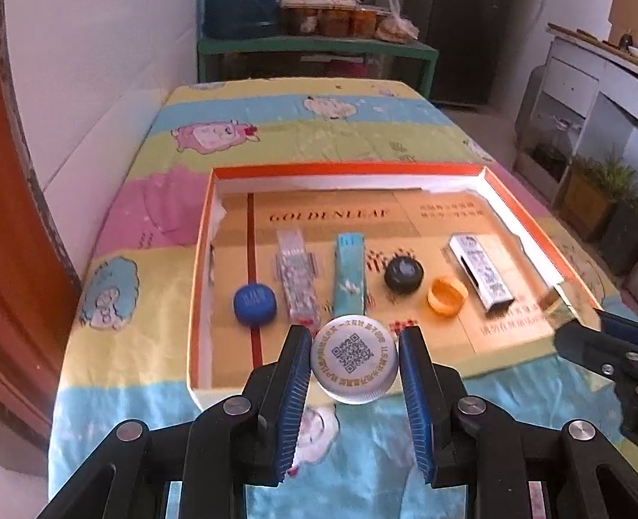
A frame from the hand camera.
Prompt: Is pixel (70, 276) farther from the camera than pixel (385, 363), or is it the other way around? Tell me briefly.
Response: Comparing pixel (70, 276) with pixel (385, 363), the object at greater depth is pixel (70, 276).

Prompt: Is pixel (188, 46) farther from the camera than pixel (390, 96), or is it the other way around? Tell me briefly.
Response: Comparing pixel (188, 46) with pixel (390, 96), the object at greater depth is pixel (188, 46).

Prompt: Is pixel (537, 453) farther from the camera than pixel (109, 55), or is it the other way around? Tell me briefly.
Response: Comparing pixel (537, 453) with pixel (109, 55), the object at greater depth is pixel (109, 55).

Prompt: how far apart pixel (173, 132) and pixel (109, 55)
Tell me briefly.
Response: The distance of pixel (173, 132) from pixel (109, 55) is about 15.9 cm.

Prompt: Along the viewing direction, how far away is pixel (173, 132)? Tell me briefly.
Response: Seen from the camera, pixel (173, 132) lies at a depth of 46.8 cm.

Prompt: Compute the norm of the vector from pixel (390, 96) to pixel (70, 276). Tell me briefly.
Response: Pixel (70, 276) lies at a distance from pixel (390, 96) of about 60.6 cm.

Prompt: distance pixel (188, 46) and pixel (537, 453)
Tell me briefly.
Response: The distance separating pixel (188, 46) and pixel (537, 453) is roughly 103.1 cm.

